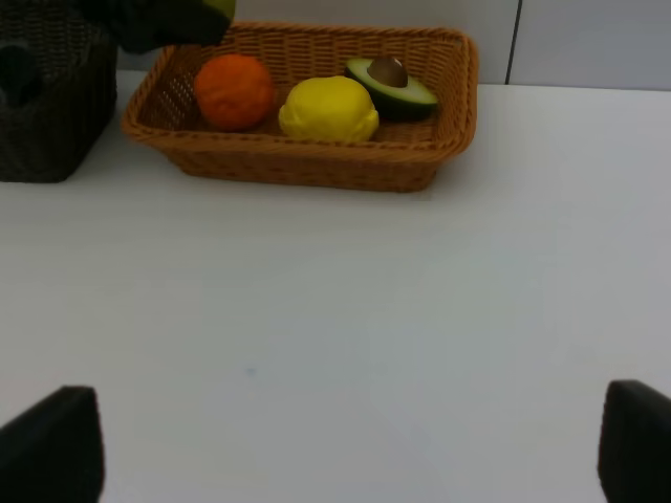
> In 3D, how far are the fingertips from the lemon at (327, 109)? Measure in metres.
About 0.44 m straight-line.
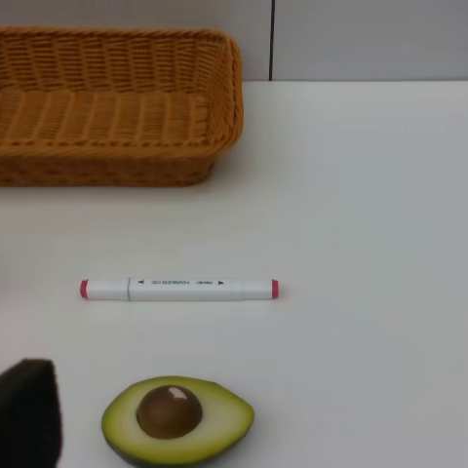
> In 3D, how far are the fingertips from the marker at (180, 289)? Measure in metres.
About 0.34 m straight-line.
